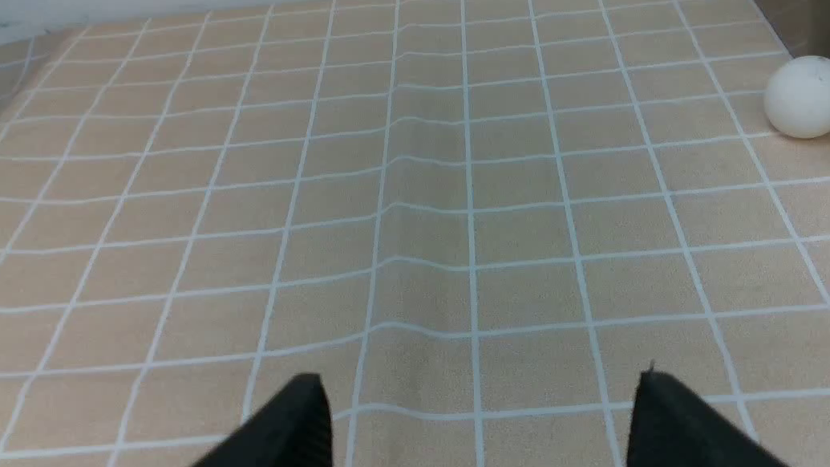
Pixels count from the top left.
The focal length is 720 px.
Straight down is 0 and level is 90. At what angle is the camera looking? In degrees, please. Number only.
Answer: 48
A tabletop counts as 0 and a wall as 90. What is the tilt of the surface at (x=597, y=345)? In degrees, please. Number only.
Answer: 0
